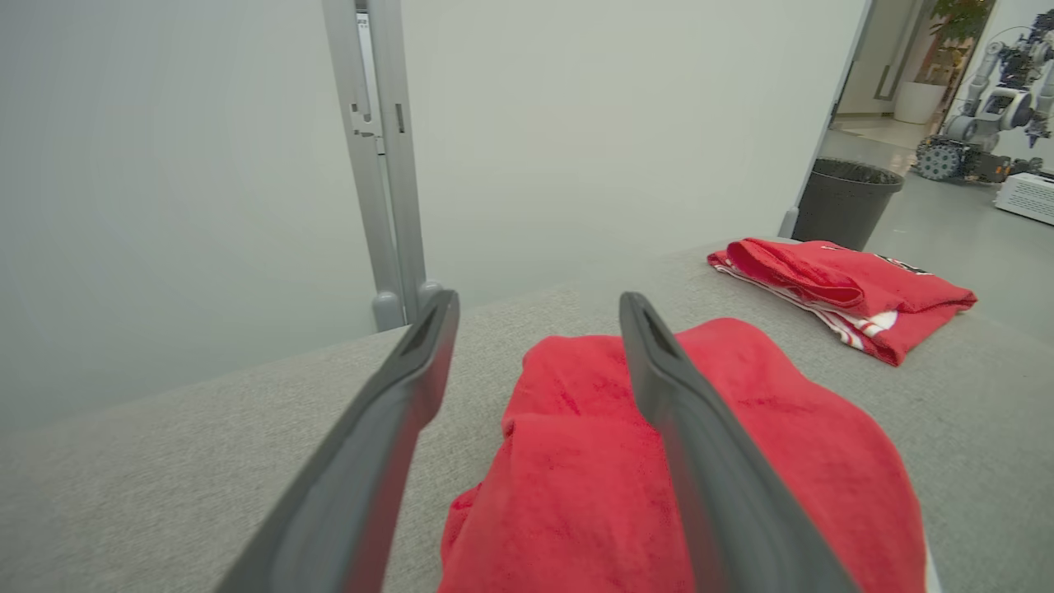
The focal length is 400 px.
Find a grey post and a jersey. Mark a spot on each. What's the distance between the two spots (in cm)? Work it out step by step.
Grey post: pixel (387, 165), depth ≈ 53.4 cm
Jersey: pixel (847, 287), depth ≈ 35.2 cm
Difference in the image plane ≈ 49.7 cm
Depth difference = 53.4 - 35.2 = 18.2 cm
Distance = √(difference in the image plane² + depth difference²) = √(49.7² + 18.2²) = 52.9 cm
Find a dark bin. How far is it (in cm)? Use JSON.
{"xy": [847, 197], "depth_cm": 113.5}
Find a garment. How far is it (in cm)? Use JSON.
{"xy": [566, 462], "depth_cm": 13.5}
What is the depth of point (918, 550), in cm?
12.5
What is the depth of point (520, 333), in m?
0.343
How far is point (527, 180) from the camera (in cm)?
63.8
